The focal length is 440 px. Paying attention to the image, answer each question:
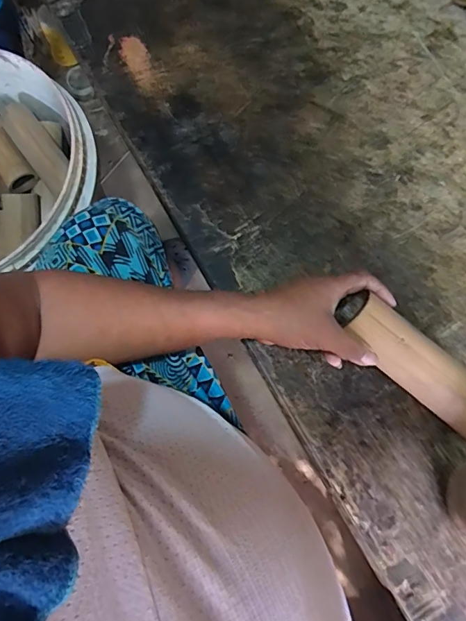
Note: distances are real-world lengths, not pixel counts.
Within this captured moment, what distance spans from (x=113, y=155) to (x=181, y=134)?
0.606m

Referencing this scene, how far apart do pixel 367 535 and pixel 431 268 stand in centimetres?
29.7

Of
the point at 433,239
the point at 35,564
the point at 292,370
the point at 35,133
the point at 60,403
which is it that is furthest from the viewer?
the point at 35,133

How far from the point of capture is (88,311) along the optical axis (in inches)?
15.62

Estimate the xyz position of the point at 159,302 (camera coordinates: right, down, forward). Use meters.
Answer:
(-0.074, -0.011, 0.424)

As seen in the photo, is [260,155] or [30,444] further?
[260,155]

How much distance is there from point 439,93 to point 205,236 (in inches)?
14.73

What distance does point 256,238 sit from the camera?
52.9cm

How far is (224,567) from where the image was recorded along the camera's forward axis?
0.977 feet

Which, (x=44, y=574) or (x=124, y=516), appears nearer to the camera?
(x=44, y=574)

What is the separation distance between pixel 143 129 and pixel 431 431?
0.482 meters

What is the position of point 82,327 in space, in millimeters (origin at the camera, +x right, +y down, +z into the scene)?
(-142, 14, 397)

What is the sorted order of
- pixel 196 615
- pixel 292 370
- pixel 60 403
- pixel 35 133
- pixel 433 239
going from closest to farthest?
pixel 60 403 < pixel 196 615 < pixel 292 370 < pixel 433 239 < pixel 35 133

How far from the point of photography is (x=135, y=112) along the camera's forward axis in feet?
1.777

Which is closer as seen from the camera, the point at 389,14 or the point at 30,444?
the point at 30,444

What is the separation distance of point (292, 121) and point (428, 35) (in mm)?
242

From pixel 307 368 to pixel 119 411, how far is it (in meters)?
0.232

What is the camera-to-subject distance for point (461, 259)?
21.92 inches

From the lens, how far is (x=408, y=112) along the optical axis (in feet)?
1.922

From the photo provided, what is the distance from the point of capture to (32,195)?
2.175 ft

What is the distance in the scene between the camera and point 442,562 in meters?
0.492

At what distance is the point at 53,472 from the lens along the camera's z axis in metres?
0.219

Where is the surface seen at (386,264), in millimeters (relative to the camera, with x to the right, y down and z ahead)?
(176, -60, 544)
